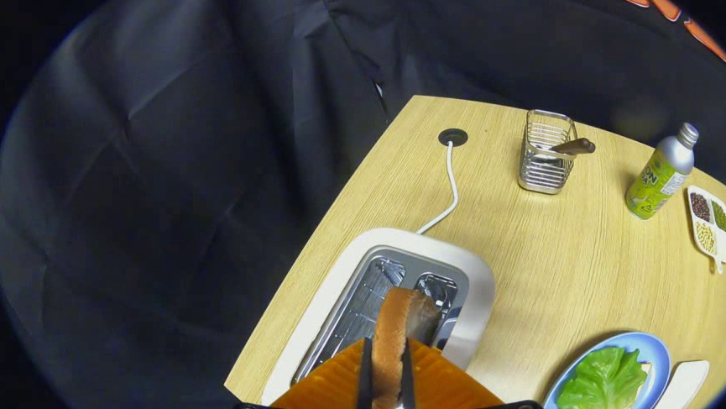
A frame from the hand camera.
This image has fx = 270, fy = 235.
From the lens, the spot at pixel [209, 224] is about 61.2 centimetres away.
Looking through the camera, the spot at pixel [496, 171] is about 41.5 centimetres away.
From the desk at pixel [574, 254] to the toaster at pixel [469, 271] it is 23.8 centimetres.
